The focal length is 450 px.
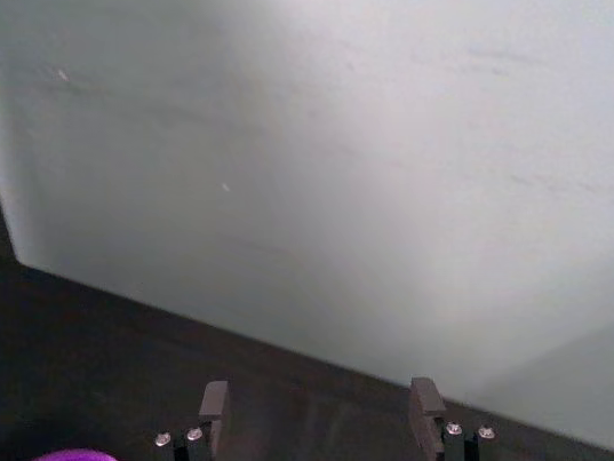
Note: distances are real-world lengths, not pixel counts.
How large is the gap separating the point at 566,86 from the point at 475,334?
361 mm

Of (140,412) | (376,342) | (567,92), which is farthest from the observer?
(376,342)

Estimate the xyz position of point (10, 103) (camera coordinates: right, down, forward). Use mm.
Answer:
(-549, -235, 803)

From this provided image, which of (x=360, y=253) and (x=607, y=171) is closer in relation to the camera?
(x=607, y=171)

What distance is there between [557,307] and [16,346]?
651 mm

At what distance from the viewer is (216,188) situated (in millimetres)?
731

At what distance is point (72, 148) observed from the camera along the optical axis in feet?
2.605

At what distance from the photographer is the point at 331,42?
60.5 centimetres

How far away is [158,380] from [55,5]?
2.178ft

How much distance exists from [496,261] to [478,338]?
0.420 feet

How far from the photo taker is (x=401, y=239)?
0.668m

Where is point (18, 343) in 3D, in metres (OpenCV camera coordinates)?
(-0.259, 0.102, 0.390)

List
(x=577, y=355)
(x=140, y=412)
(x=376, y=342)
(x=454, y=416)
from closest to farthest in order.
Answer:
(x=140, y=412), (x=454, y=416), (x=577, y=355), (x=376, y=342)

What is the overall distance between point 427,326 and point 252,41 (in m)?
0.499

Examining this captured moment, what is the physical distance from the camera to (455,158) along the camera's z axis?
1.990 ft

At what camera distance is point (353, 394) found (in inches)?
15.05

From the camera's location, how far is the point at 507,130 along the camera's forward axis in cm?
57.7

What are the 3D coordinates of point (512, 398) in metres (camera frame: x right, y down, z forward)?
(0.316, 0.259, 0.704)

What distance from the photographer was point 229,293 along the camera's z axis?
0.799 metres

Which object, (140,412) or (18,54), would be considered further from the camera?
(18,54)

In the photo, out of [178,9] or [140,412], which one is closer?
[140,412]

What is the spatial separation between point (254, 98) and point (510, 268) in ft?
1.434

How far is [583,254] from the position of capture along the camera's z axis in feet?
1.963
